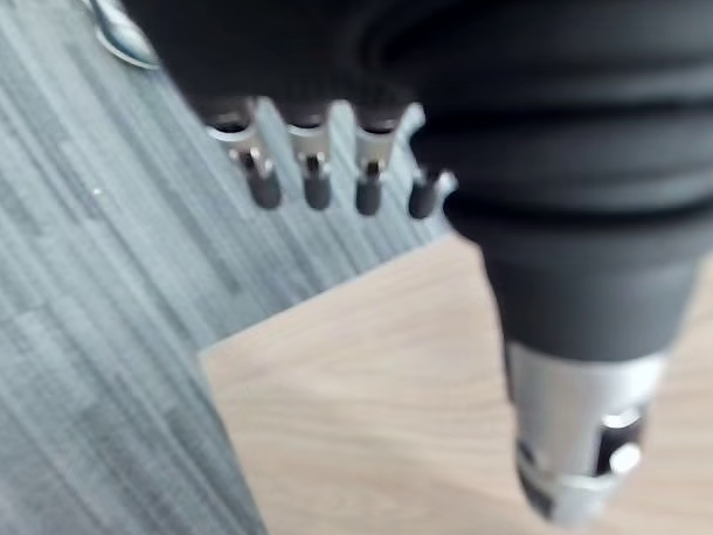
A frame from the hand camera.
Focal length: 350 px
- Point 255,329 closer than 80 centimeters to the lens?
1: No
2: Yes
- 2
- Point 217,62 is how far from the camera?
1: 13 centimeters
2: 3 centimeters
3: 7 centimeters
- 3
- What's the z-distance of point 106,12 from the camera?
1: 68 centimeters
2: 109 centimeters
- 1
- Which one is farther, camera-wise: point 13,349 or point 172,65?
1: point 13,349
2: point 172,65
- 1
- what's the real distance point 217,62 to point 560,476
1: 11 centimeters
2: 5 centimeters
- 1
